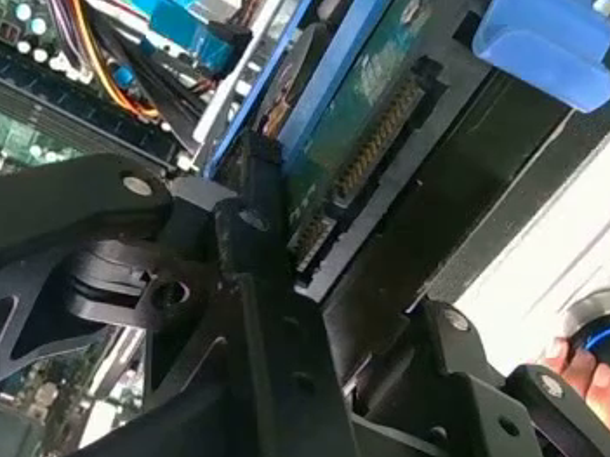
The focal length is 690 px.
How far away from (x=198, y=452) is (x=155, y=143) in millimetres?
307

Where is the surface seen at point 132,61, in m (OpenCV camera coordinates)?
(-0.077, -0.075, 0.306)

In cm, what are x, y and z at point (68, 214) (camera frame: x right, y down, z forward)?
(-3.2, -0.2, 9.3)

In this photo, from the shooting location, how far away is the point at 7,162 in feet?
1.27

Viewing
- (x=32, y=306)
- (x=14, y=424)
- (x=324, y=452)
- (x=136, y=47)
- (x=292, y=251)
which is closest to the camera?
(x=324, y=452)

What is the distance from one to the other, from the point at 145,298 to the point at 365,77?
0.187 ft

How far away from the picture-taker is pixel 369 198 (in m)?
0.12

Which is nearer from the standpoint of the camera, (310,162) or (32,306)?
(32,306)

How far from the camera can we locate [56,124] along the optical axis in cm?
36.1

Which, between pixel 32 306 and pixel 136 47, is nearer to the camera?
pixel 32 306

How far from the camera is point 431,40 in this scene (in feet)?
0.36

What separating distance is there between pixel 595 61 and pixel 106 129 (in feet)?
0.96

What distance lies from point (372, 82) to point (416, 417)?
57 millimetres

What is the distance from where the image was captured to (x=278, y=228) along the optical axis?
0.12 meters

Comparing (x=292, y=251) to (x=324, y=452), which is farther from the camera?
(x=292, y=251)

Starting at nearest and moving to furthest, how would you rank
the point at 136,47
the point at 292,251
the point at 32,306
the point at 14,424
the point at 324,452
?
the point at 324,452 → the point at 32,306 → the point at 292,251 → the point at 136,47 → the point at 14,424

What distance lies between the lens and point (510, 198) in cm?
21.9

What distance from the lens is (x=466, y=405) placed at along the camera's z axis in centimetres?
9.6

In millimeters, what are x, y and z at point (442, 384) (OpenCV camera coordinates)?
(21, 24, 105)

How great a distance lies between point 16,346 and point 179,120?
0.22 meters

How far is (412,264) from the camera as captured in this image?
0.408 feet

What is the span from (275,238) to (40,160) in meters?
0.31

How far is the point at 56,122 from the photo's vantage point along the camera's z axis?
35.9 centimetres
